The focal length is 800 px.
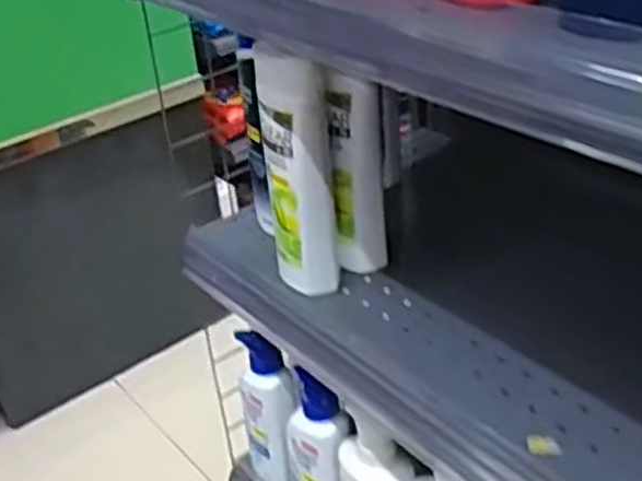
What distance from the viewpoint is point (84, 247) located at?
2.121m

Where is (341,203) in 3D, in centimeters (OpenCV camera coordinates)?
(1.8, -3.1, 68.3)

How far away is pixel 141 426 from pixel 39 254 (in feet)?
1.800

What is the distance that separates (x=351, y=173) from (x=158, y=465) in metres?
1.690

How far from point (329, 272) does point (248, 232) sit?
0.136 m

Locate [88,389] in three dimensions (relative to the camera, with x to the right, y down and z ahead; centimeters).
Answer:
(-64.5, 41.4, 220.0)

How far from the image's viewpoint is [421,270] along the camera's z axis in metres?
0.910

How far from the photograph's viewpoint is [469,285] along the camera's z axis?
848mm

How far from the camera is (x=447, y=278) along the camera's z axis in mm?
879

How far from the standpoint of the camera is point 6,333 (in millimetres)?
2067

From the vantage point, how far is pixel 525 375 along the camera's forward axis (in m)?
0.598

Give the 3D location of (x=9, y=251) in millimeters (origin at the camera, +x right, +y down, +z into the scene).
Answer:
(-788, 29, 2004)

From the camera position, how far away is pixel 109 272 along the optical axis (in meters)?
2.164

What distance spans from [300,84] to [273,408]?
383 mm

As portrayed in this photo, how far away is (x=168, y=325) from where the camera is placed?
225.1 centimetres

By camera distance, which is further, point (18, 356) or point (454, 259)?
point (18, 356)

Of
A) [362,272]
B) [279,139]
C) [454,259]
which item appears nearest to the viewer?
[279,139]

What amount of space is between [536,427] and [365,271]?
0.217m

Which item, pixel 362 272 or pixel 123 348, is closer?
pixel 362 272

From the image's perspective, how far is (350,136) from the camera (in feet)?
2.140

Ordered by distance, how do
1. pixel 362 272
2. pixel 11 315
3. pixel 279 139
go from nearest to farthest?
pixel 279 139 → pixel 362 272 → pixel 11 315

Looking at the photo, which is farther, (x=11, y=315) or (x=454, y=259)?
(x=11, y=315)

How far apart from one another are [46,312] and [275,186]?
5.336 ft
